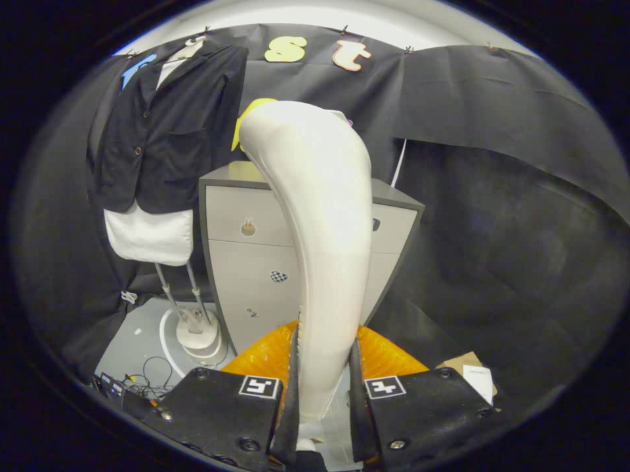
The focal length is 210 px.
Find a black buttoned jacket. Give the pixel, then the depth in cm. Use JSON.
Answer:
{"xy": [170, 131], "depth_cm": 38.4}

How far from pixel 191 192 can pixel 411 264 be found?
95.4cm

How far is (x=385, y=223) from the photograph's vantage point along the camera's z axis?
505mm

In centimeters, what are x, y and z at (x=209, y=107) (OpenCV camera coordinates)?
(-26.8, -36.7, 39.1)

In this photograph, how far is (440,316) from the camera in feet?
2.476

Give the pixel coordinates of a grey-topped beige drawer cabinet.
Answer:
(250, 263)

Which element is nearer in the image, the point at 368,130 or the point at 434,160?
the point at 434,160

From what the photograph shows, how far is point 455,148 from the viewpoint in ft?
2.128

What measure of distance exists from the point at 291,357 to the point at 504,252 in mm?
754

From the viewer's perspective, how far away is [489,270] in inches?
21.79

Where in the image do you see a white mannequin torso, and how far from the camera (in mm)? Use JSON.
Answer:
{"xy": [151, 236], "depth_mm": 456}

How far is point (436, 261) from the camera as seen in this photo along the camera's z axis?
798 millimetres

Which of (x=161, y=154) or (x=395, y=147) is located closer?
(x=161, y=154)

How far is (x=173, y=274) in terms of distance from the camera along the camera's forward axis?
748 millimetres

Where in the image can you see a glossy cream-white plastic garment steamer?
[322, 216]

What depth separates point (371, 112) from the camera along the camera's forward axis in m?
0.892

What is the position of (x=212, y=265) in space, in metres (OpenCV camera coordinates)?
(-0.245, 0.077, 0.471)

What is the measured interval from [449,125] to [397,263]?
0.648 m

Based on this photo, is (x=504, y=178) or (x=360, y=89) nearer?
(x=504, y=178)

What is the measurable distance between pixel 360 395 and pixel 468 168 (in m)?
0.858

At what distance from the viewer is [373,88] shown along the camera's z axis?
81.0 centimetres
